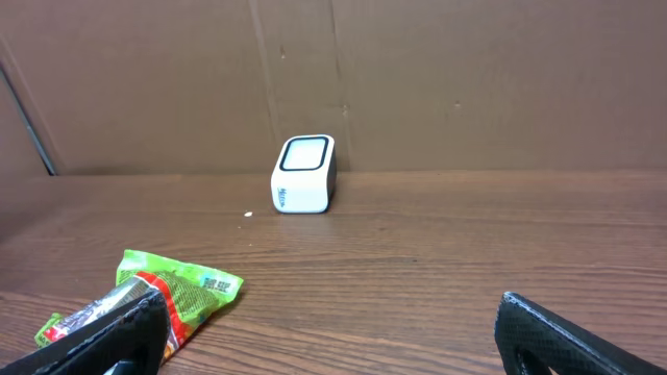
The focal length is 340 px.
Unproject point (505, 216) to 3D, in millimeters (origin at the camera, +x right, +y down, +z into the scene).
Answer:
(239, 41, 458)

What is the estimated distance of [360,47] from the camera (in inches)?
22.14

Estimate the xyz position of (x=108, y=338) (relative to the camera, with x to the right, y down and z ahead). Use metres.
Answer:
(-0.047, 0.032, 0.071)

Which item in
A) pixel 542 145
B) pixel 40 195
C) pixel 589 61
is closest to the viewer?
pixel 589 61

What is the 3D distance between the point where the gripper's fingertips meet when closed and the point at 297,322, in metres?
0.263

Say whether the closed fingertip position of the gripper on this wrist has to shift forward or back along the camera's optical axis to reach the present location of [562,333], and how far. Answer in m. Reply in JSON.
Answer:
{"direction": "back", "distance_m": 0.026}

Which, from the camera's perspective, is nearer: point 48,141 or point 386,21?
point 386,21

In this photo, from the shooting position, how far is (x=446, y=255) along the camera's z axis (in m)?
0.399

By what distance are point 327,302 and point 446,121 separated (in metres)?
0.378

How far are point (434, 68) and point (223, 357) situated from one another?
1.634ft

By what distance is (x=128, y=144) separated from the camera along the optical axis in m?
0.804

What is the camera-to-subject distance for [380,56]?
1.836 ft

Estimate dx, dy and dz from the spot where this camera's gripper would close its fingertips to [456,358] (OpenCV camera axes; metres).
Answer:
(0.105, 0.108, 0.184)

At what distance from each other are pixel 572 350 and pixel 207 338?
13.20 inches

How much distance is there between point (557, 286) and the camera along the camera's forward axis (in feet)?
1.092

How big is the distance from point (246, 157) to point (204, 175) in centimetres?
10.8

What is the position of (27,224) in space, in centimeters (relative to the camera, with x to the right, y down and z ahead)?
(-57.0, 7.2, 63.0)

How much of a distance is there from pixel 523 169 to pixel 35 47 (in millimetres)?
1053

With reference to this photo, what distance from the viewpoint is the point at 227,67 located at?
2.118ft

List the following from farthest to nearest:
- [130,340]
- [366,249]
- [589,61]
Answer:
1. [589,61]
2. [366,249]
3. [130,340]

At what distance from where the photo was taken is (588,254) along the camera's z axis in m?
0.368

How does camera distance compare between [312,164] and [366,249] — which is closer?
[366,249]

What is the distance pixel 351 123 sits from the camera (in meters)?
0.625

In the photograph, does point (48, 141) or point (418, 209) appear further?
point (48, 141)

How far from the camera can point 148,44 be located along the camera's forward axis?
67.2cm

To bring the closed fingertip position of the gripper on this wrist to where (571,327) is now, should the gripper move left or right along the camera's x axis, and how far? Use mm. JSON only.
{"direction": "right", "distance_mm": 51}

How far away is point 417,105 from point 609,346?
0.550 m
